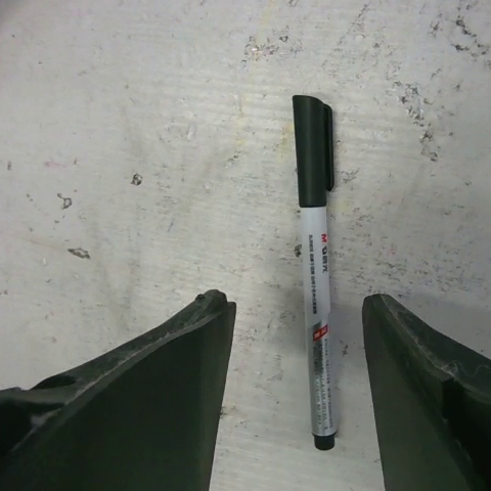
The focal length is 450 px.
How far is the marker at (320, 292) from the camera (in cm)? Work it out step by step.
True size ≈ 14.4 cm
Opposite edges: (312, 96), (328, 449)
Size in pixels = √((328 - 312)² + (449 - 96)²) = 353 px
Distance from the camera = focal length · true size / size in pixels = 450 · 14.4 / 353 = 18.4 cm
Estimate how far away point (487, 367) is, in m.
0.081
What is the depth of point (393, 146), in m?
0.170
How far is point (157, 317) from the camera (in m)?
0.198
